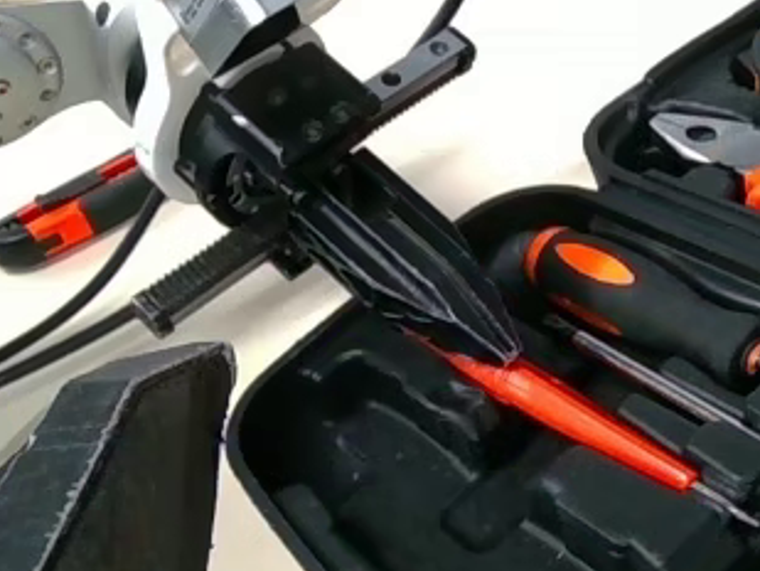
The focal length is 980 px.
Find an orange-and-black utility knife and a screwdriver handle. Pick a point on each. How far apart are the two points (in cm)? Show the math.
Orange-and-black utility knife: pixel (67, 217), depth ≈ 41.1 cm
Screwdriver handle: pixel (596, 279), depth ≈ 27.3 cm
Offset across the image ≈ 20.7 cm
Depth offset = 41.1 - 27.3 = 13.8 cm
Straight-line distance = √(offset across the image² + depth offset²) = √(20.7² + 13.8²) = 24.9 cm
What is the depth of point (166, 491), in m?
0.078
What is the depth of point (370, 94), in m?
0.265
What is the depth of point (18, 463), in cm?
6.9
